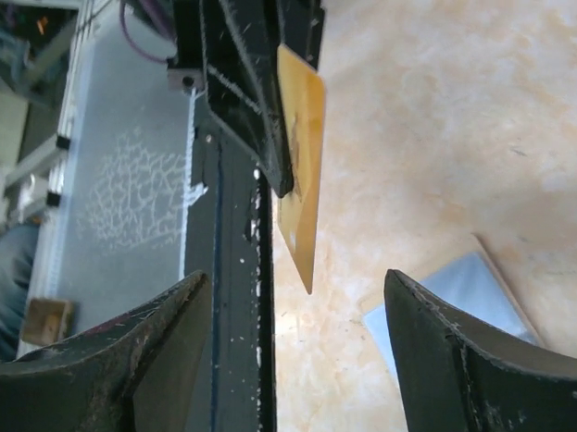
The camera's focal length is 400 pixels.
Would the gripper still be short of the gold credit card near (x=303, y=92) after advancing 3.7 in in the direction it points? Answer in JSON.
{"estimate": false}
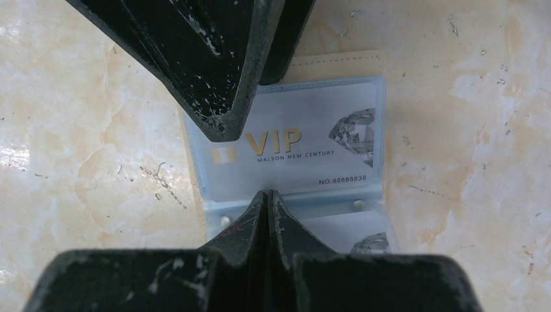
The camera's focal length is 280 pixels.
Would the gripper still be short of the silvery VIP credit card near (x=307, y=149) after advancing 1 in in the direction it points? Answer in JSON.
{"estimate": false}
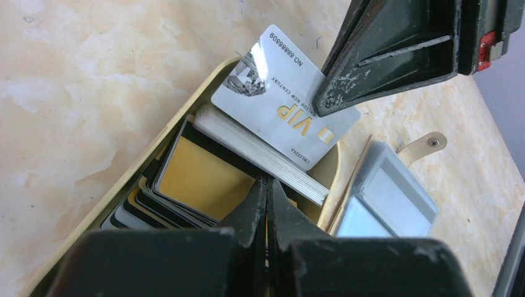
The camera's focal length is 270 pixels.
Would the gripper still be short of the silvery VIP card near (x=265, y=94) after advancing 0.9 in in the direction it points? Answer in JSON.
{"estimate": true}
